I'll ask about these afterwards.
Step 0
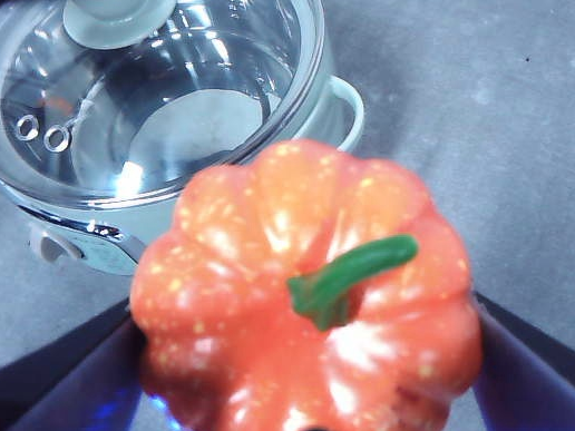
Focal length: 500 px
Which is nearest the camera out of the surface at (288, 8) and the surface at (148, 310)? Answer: surface at (148, 310)
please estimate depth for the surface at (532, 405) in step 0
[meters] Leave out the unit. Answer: 0.079
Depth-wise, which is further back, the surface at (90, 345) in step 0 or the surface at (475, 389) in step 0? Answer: surface at (475, 389) in step 0
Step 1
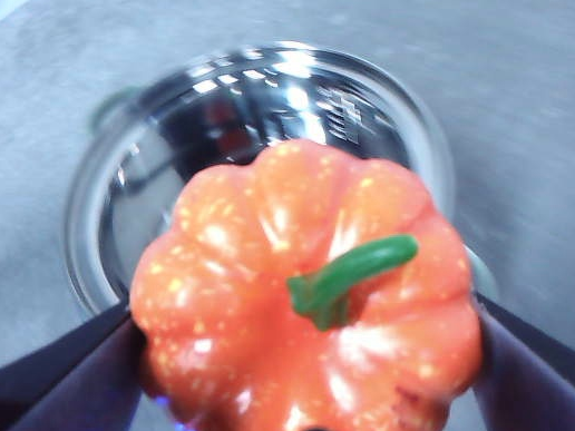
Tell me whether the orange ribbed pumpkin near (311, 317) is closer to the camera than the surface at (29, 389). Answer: No.
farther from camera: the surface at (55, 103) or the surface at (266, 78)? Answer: surface at (55, 103)
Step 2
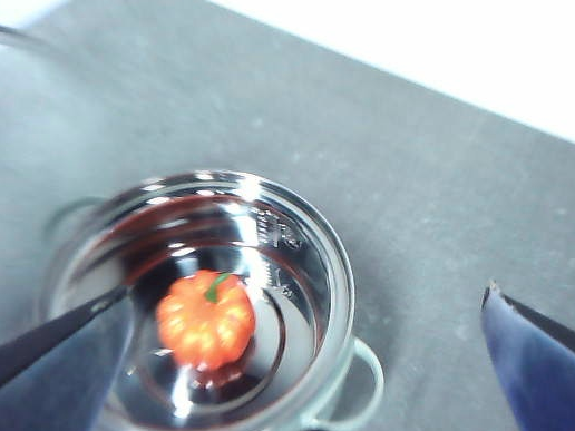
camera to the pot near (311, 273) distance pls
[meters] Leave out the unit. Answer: 0.440
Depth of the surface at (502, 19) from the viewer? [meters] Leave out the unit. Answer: 0.603
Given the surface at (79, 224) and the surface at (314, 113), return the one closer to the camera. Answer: surface at (79, 224)
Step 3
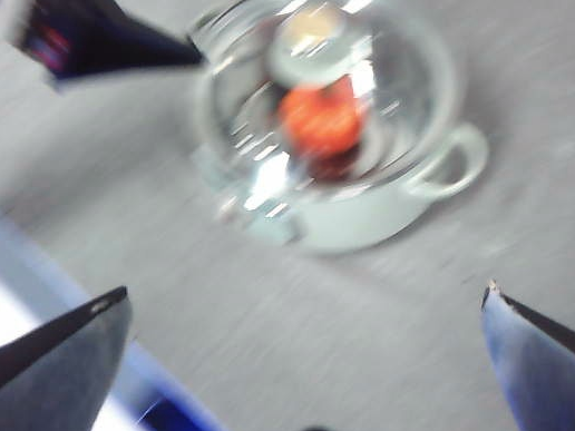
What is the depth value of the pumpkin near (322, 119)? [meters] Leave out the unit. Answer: 0.458
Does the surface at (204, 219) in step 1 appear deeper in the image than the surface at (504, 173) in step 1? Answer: No.
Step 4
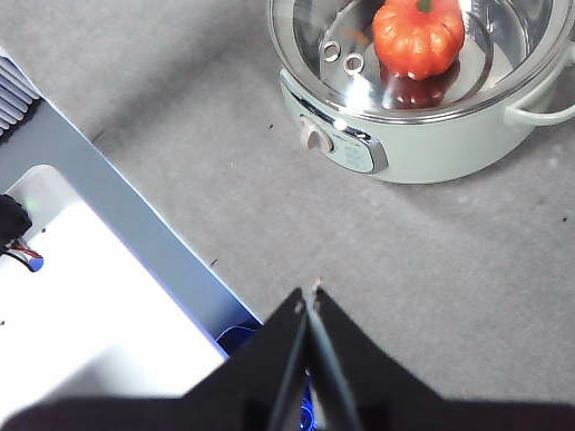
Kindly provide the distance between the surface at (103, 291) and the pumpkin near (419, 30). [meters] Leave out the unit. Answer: 0.391
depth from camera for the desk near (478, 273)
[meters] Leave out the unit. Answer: 0.438
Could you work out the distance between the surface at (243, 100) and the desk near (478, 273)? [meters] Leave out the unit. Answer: 0.307
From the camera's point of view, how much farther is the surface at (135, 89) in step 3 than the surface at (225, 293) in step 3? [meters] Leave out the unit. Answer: 0.128
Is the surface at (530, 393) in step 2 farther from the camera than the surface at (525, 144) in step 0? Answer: No.
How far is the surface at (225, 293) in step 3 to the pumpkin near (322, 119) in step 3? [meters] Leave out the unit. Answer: 0.196
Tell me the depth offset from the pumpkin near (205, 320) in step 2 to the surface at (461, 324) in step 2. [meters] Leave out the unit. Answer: 0.105
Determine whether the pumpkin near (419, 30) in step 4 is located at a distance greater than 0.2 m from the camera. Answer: Yes.
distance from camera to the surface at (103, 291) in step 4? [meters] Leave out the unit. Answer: 0.520
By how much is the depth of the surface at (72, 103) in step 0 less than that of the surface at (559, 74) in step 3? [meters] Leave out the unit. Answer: 0.129
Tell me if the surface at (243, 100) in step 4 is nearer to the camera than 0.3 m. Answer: No.
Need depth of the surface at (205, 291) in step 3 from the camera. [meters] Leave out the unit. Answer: 0.508
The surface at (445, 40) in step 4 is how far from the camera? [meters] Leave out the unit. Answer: 0.414
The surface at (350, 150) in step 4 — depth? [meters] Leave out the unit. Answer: 0.421
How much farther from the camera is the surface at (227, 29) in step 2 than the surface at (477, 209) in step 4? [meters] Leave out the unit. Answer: 0.348
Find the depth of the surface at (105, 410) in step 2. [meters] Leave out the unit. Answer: 0.344
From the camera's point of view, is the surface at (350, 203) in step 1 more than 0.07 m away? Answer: Yes.
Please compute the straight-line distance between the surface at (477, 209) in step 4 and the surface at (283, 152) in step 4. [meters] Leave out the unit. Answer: 0.202
